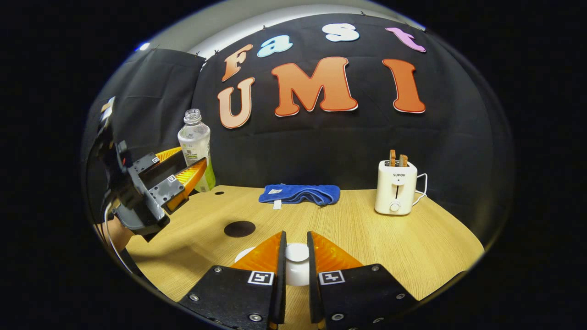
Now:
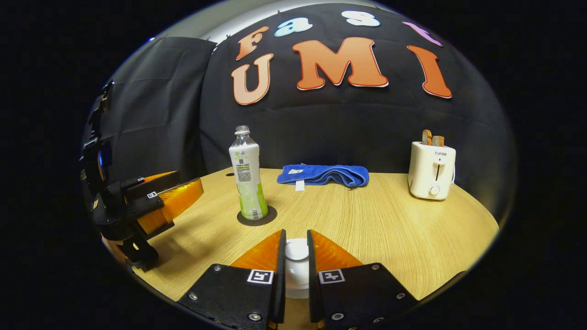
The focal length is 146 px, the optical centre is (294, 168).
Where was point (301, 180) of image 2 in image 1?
[279, 200]
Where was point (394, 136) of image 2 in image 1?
[364, 156]
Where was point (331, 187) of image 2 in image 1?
[304, 205]
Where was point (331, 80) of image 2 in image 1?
[305, 107]
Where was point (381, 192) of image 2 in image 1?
[348, 209]
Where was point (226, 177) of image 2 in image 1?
[216, 195]
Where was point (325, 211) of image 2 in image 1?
[294, 226]
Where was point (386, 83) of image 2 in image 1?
[355, 106]
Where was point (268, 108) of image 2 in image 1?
[250, 133]
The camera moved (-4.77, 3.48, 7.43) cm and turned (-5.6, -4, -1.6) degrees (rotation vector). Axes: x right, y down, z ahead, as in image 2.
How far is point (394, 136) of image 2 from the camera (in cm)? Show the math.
Match in image 1: (364, 156)
Lens distortion: too large to triangulate
Estimated depth ≈ 41.1 cm
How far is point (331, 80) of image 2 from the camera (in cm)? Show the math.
Match in image 1: (305, 107)
Lens distortion: too large to triangulate
Estimated depth ≈ 42.8 cm
